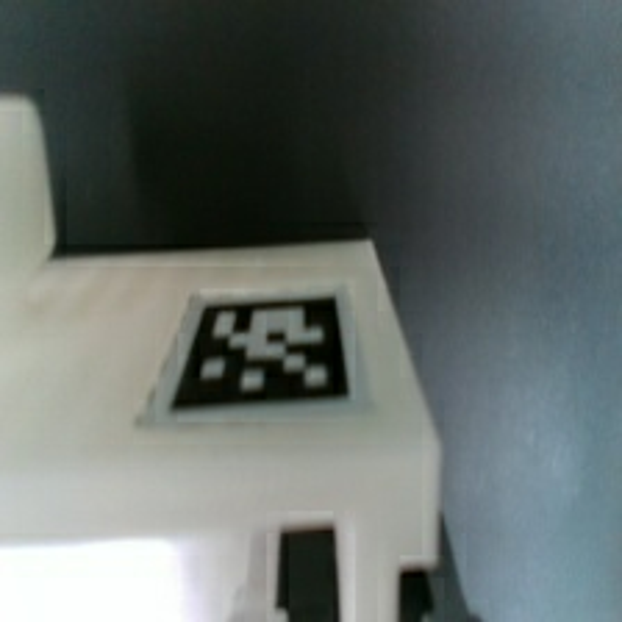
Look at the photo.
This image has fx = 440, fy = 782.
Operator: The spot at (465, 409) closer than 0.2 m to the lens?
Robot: Yes
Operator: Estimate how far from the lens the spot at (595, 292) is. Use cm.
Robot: The spot at (595, 292) sits about 8.4 cm away.
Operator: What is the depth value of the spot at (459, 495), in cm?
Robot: The camera is 9.2 cm from the spot at (459, 495).
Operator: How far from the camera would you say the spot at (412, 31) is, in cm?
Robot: It's about 7.5 cm away.
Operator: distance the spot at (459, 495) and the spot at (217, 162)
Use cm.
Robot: The distance is about 6.2 cm.
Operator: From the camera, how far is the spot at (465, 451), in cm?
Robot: Depth: 9.0 cm.
